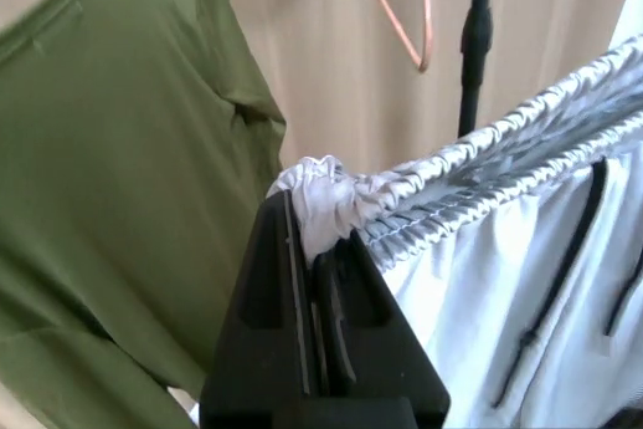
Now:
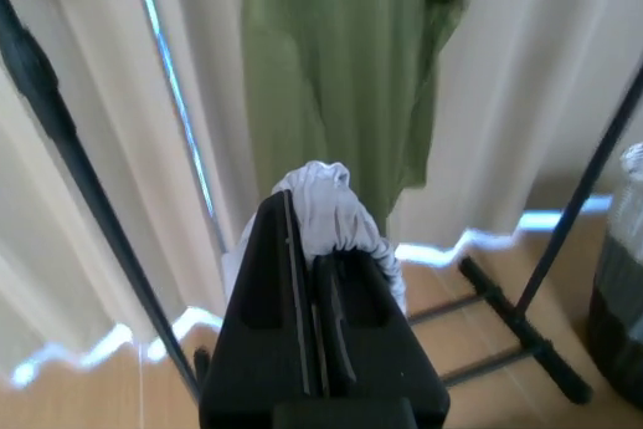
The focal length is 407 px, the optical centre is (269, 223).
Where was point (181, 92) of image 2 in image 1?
hidden
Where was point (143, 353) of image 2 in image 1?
out of view
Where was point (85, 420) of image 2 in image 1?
out of view
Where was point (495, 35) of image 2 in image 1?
[345, 122]
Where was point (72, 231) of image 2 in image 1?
out of view
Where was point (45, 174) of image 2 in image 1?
out of view
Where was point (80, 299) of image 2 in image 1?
out of view
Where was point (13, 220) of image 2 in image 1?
out of view
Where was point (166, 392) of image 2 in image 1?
out of view
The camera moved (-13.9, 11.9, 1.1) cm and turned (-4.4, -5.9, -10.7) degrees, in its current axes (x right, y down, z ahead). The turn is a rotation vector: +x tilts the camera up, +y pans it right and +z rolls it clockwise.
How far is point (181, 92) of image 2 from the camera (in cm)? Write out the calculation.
In image 1: hidden, so can't triangulate
Depth ≈ 60.1 cm
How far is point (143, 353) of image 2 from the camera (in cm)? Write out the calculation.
In image 1: out of view, so can't triangulate
Depth ≈ 100.8 cm
